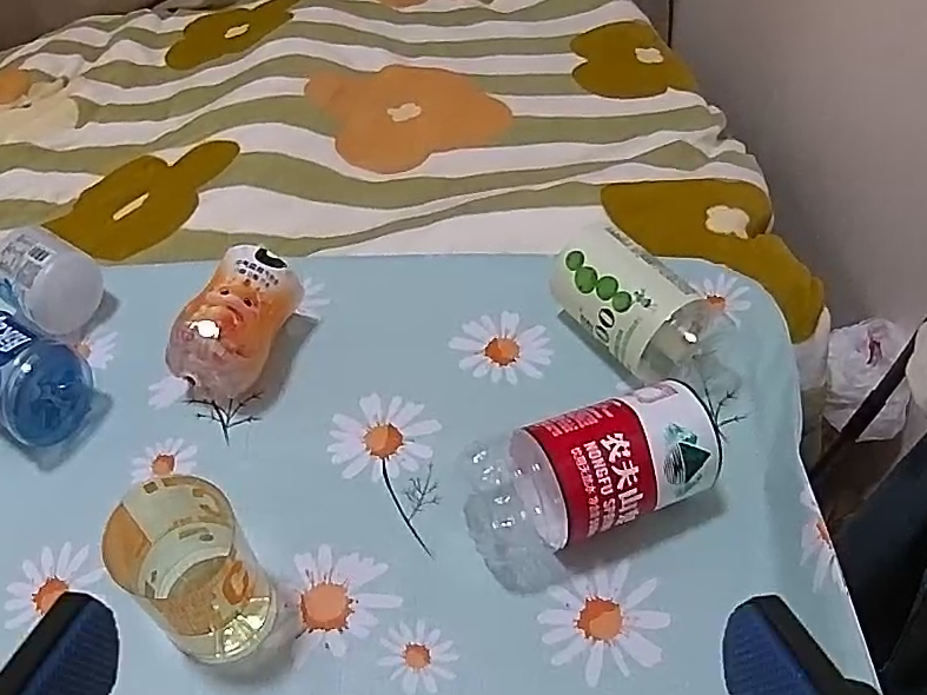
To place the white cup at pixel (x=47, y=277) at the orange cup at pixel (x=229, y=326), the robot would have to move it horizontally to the right in the image.
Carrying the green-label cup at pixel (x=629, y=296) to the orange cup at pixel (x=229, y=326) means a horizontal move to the left in the frame.
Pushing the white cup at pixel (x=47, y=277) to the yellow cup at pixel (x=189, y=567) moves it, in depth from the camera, closer
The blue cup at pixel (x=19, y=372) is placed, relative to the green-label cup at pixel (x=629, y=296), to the left in this shot.
